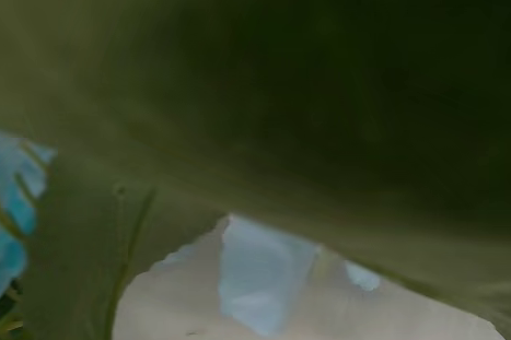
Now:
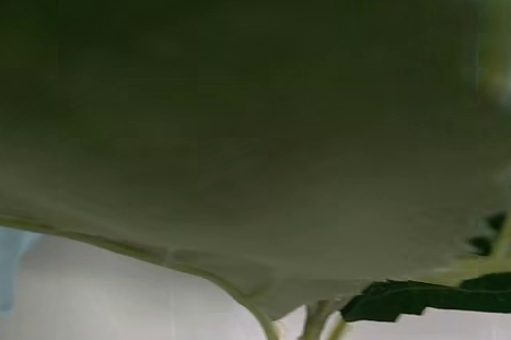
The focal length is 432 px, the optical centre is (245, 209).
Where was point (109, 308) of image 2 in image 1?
out of view
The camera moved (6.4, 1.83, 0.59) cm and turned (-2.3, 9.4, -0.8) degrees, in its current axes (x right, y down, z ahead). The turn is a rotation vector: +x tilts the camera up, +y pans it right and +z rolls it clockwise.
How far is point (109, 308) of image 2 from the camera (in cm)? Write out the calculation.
Same point in image 1: out of view, so can't triangulate
Depth by eye ~ 14.4 cm
